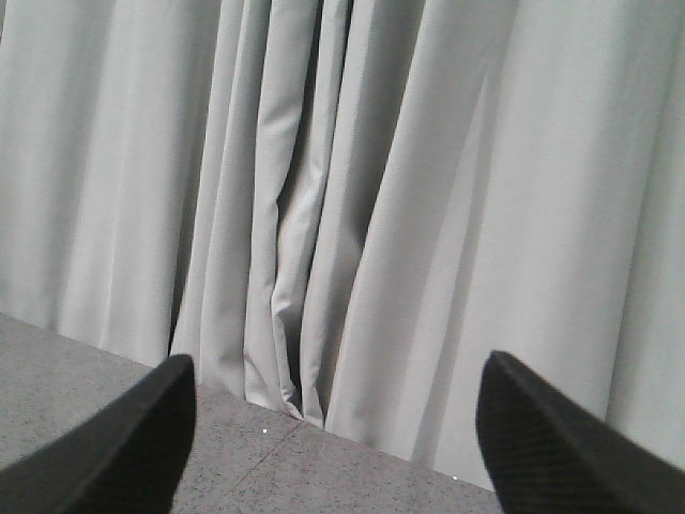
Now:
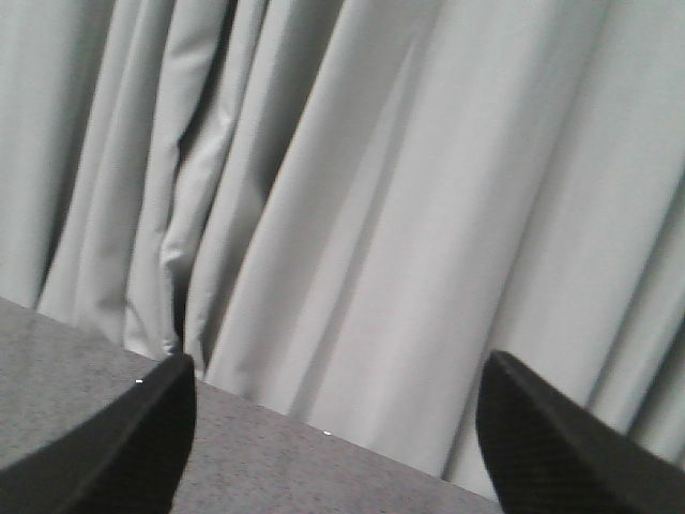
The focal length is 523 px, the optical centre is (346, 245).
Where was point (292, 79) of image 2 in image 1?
[375, 126]
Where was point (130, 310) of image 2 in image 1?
[248, 362]
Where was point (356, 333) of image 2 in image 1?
[470, 367]
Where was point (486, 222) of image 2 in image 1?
[593, 234]
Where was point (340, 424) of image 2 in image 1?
[467, 466]
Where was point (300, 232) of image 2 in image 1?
[399, 270]
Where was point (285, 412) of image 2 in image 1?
[408, 458]
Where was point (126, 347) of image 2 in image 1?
[249, 399]
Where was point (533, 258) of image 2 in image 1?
[654, 267]
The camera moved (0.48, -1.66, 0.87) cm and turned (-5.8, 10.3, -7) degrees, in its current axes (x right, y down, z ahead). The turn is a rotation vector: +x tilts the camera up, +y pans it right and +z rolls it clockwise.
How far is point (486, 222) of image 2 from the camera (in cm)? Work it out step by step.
Same point in image 1: (593, 234)
Lens distortion: small
With the camera's turn undone = (593, 234) rotated by (5.8, -10.3, 7) degrees = (490, 206)
Parallax in y = 206 − 222 = -16 px
Pixels from centre = 206 − 245 = -39 px
Depth = (focal length × move down − pixels from centre × move ahead) / parallax = (523 × (-1.66) − (-39) × 0.87) / (-16) = (-868.18 − (-33.93)) / (-16) = -834.25 / (-16) = 52.1 cm
